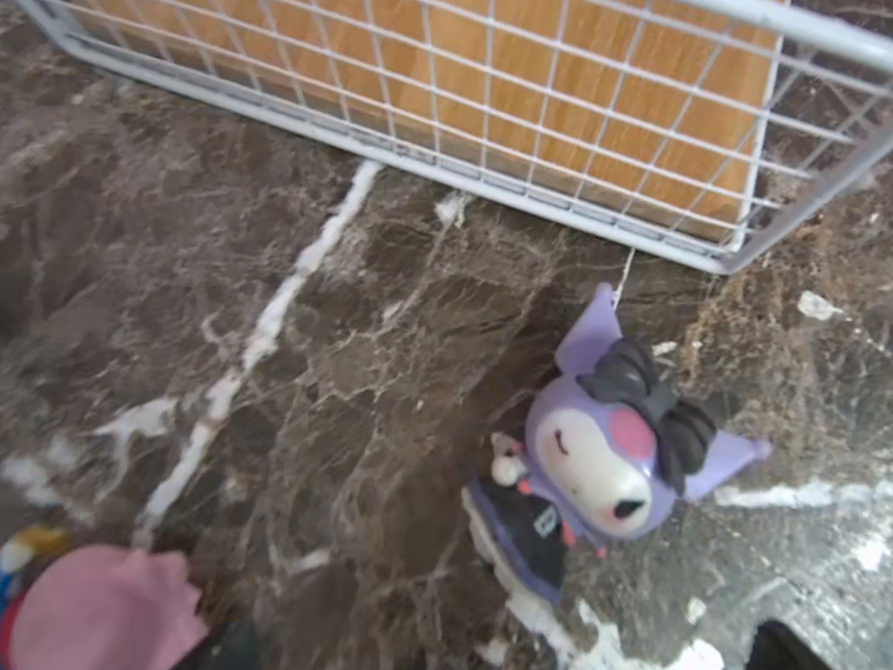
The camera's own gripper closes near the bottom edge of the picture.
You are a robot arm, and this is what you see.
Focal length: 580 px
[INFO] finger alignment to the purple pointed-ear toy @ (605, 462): right 0.022 m; up 0.010 m
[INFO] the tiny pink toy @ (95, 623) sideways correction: left 0.083 m
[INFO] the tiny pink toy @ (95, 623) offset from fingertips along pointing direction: 0.017 m
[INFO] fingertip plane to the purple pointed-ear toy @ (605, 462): 0.032 m
